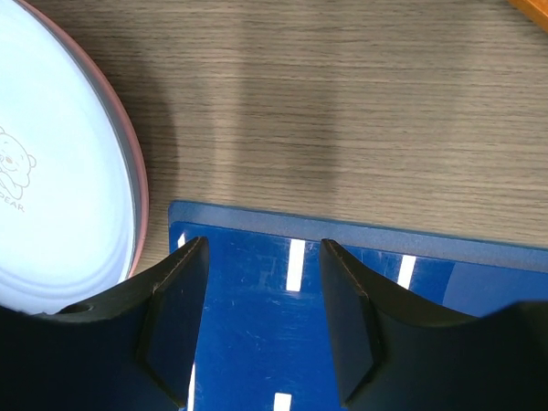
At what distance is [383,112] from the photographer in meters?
0.173

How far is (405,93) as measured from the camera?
169 millimetres

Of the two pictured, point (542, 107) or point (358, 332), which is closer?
point (358, 332)

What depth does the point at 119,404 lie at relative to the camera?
0.223 ft

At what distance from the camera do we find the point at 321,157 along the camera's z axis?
0.186 m

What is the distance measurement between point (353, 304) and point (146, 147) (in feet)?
0.512

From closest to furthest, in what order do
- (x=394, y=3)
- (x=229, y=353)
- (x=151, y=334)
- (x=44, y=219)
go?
(x=151, y=334), (x=394, y=3), (x=44, y=219), (x=229, y=353)

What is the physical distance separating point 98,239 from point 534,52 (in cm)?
23.8

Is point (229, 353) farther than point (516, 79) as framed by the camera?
Yes

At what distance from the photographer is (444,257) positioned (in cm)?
19.2

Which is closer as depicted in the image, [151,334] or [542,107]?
[151,334]

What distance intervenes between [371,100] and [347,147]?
0.98 inches

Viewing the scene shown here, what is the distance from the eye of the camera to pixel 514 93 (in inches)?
6.36

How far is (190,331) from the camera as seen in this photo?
0.377 feet

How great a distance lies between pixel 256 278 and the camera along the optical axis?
0.215 metres

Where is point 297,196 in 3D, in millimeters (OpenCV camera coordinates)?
(13, -5, 195)

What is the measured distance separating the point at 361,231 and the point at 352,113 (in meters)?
0.063

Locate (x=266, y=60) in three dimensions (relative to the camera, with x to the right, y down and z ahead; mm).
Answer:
(-4, -71, 174)

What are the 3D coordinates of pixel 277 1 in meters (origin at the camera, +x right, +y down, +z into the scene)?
(0.001, -0.095, 0.164)

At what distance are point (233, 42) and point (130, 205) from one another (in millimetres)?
93

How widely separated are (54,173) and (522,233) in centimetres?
25.2

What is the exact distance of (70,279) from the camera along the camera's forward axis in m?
0.221

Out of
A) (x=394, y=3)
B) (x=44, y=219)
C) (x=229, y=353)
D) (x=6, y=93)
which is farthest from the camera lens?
(x=229, y=353)
